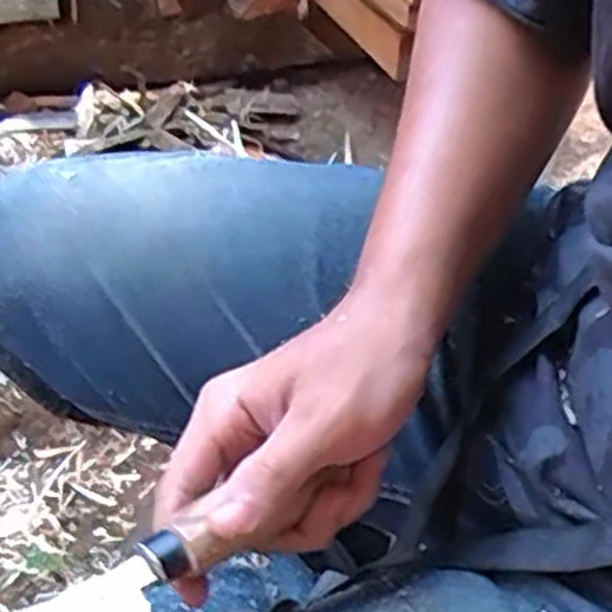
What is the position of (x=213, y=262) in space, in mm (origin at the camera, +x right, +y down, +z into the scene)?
(-45, -21, 431)

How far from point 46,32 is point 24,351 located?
922mm

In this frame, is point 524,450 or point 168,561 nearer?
point 168,561

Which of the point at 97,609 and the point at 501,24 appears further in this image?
the point at 501,24

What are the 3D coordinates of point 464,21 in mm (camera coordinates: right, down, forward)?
(67, -120, 384)

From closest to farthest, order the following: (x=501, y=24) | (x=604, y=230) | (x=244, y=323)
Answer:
(x=604, y=230) < (x=501, y=24) < (x=244, y=323)

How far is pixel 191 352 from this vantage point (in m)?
0.43

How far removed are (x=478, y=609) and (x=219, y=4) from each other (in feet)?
4.01

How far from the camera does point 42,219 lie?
1.449ft

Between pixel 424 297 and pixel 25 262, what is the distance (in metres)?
0.21

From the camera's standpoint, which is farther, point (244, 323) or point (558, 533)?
point (244, 323)

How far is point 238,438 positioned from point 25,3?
1.04 m

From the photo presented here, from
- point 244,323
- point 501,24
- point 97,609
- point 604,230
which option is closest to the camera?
point 97,609

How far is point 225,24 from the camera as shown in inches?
55.72

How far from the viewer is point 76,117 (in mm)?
1333

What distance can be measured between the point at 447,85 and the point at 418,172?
0.135 feet

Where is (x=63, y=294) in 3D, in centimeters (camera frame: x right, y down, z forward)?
(-12.2, -0.6, 44.1)

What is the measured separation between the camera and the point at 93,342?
44.2cm

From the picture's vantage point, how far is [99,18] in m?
1.30

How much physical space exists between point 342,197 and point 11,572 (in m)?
0.75

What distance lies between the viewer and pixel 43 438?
1106mm

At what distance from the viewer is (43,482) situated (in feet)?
3.52

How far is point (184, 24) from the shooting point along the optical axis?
138.5cm
